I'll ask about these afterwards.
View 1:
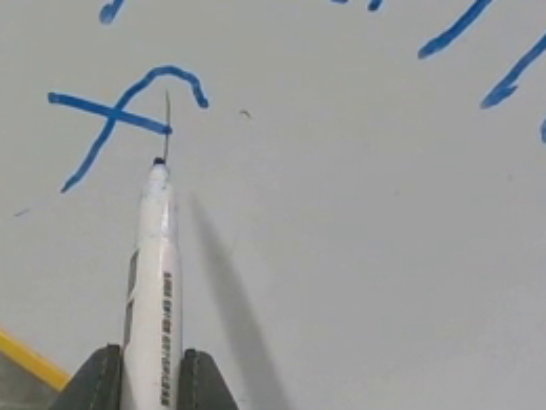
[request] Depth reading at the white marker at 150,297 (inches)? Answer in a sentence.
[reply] The white marker at 150,297 is at a depth of 5.6 inches.
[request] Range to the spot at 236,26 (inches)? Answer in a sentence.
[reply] The range from the camera to the spot at 236,26 is 7.6 inches.
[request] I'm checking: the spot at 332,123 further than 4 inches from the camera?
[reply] Yes
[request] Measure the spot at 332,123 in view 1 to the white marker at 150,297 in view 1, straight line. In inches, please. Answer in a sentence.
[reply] distance from the spot at 332,123 in view 1 to the white marker at 150,297 in view 1 is roughly 2.8 inches
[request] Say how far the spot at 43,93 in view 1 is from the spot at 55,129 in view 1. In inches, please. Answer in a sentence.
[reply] The real-world distance between the spot at 43,93 in view 1 and the spot at 55,129 in view 1 is approximately 0.4 inches.
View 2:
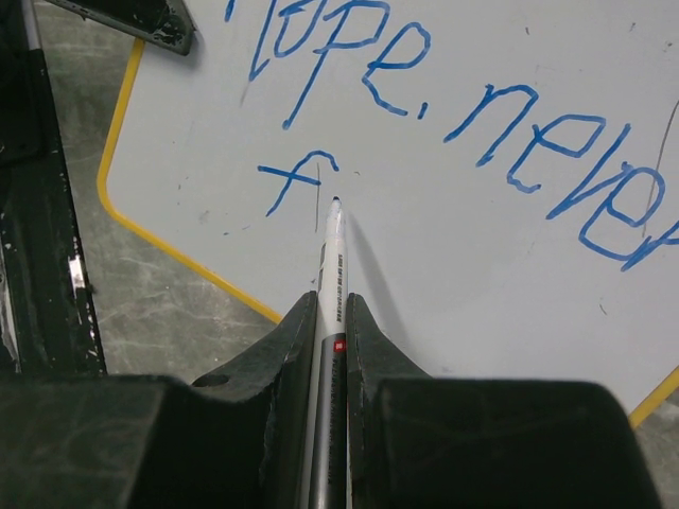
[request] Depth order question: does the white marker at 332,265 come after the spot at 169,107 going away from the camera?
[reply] No
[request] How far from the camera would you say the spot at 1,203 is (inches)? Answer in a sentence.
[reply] The depth at the spot at 1,203 is 14.6 inches.
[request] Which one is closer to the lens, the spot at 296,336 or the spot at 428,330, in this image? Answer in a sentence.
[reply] Checking the spot at 296,336 against the spot at 428,330, the one with less depth is the spot at 296,336.
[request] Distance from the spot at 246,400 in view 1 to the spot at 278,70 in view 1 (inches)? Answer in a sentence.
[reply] As the crow flies, the spot at 278,70 in view 1 to the spot at 246,400 in view 1 is 3.2 inches.
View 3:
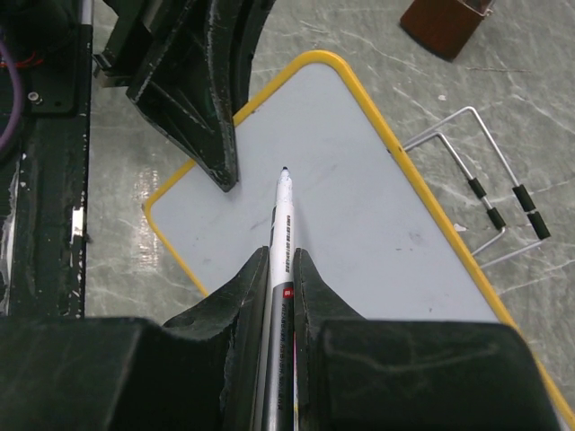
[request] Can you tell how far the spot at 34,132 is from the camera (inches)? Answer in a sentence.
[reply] As far as I can tell, the spot at 34,132 is 14.6 inches from the camera.
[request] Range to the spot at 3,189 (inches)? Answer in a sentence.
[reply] The z-distance from the camera to the spot at 3,189 is 13.8 inches.
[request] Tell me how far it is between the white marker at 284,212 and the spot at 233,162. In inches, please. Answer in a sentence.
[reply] The Euclidean distance from the white marker at 284,212 to the spot at 233,162 measures 3.3 inches.
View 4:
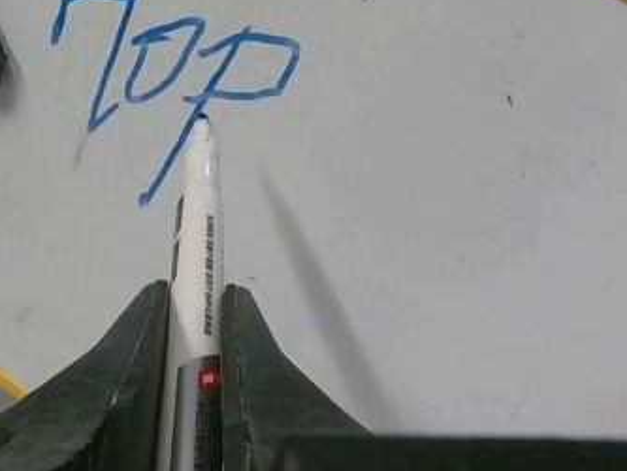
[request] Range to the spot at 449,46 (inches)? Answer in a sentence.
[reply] The spot at 449,46 sits 7.1 inches from the camera.
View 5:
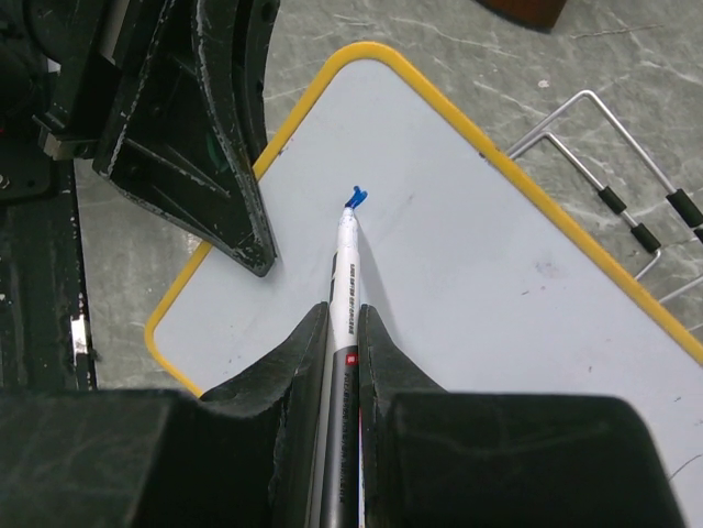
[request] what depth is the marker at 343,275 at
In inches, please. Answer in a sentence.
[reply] The picture puts the marker at 343,275 at a depth of 5.7 inches.
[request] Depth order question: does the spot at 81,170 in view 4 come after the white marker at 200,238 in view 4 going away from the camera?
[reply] Yes
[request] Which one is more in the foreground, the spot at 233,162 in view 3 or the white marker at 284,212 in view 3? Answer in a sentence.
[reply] For the spot at 233,162 in view 3 versus the white marker at 284,212 in view 3, closer to the camera is the white marker at 284,212 in view 3.
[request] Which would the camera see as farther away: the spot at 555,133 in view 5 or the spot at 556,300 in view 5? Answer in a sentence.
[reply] Ranking the spot at 555,133 in view 5 and the spot at 556,300 in view 5 by depth, the farther comes out as the spot at 555,133 in view 5.
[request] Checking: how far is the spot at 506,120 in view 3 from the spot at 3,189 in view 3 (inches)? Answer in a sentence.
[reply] The straight-line distance between the spot at 506,120 in view 3 and the spot at 3,189 in view 3 is 23.7 inches.
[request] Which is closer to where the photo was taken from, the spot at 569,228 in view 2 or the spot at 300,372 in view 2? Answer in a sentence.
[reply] Looking at the spot at 569,228 in view 2 and the spot at 300,372 in view 2, what sits nearer the lens is the spot at 300,372 in view 2.
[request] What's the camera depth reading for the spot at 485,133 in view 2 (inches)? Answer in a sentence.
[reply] The estimated depth of the spot at 485,133 in view 2 from the camera is 6.9 inches.
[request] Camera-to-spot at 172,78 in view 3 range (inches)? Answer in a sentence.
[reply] The spot at 172,78 in view 3 has a depth from the camera of 8.4 inches.
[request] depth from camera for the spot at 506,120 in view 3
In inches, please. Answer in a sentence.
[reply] The depth at the spot at 506,120 in view 3 is 18.8 inches.
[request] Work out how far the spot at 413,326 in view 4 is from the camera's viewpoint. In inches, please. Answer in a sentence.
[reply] The camera sees the spot at 413,326 in view 4 at a depth of 8.0 inches.
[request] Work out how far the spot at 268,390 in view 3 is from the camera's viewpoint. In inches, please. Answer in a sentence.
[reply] The picture puts the spot at 268,390 in view 3 at a depth of 3.8 inches.
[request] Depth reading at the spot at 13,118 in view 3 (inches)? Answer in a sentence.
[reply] In camera coordinates, the spot at 13,118 in view 3 has a depth of 14.2 inches.
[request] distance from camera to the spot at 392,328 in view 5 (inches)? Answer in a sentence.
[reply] The distance from the camera to the spot at 392,328 in view 5 is 7.8 inches.
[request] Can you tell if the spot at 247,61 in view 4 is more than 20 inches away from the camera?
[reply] No
